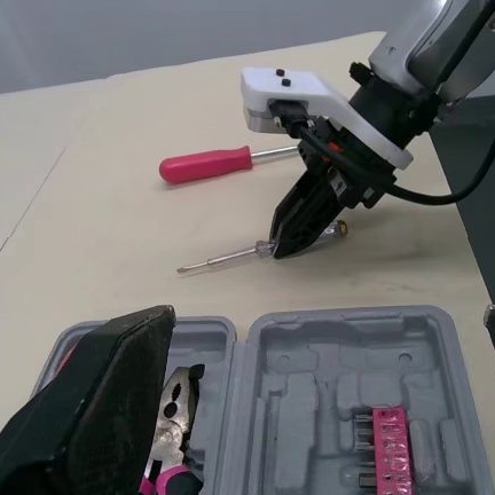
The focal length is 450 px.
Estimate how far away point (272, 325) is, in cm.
26.7
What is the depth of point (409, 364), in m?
0.249
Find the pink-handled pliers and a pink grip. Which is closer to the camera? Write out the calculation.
Pink-handled pliers: at (167, 474), depth ≈ 21.8 cm
Pink grip: at (195, 166), depth ≈ 40.6 cm
Comparison: 21.8 < 40.6
Answer: pink-handled pliers
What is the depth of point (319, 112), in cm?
24.7
